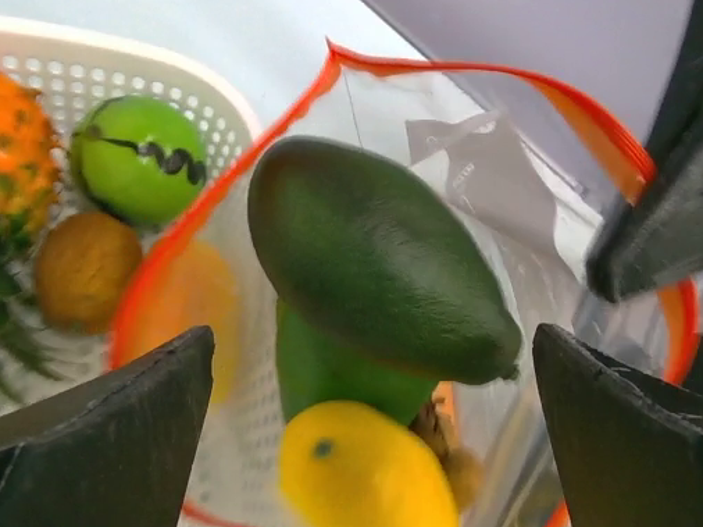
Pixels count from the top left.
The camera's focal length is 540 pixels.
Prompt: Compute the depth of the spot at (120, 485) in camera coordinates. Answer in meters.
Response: 0.097 meters or so.

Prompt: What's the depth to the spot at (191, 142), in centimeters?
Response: 34.4 centimeters from the camera.

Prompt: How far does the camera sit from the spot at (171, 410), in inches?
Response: It's 4.7 inches away.

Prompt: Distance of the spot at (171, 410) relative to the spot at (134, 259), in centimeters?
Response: 21.9 centimeters

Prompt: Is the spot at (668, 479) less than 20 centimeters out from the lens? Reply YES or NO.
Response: YES

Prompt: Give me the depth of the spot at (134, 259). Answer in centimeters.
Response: The depth is 31.7 centimeters.

